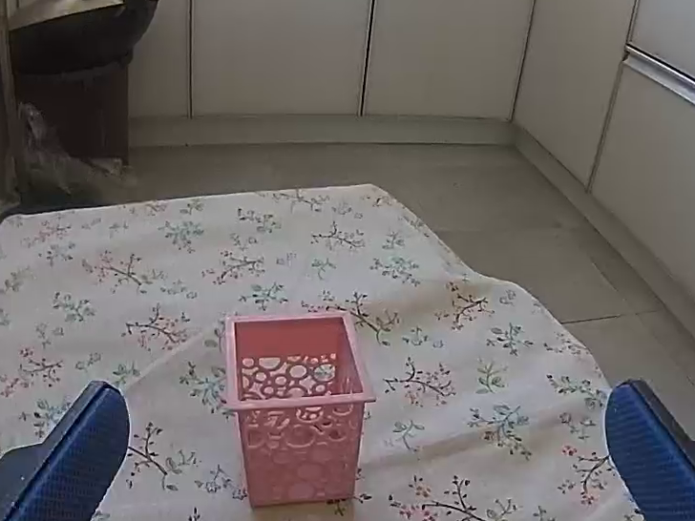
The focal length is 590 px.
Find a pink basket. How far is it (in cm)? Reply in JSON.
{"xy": [309, 400], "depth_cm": 29.0}
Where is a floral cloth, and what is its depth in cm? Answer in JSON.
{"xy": [484, 417], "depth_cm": 41.1}
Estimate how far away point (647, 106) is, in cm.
96.7
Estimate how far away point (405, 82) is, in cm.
137.0
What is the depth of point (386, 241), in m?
0.601
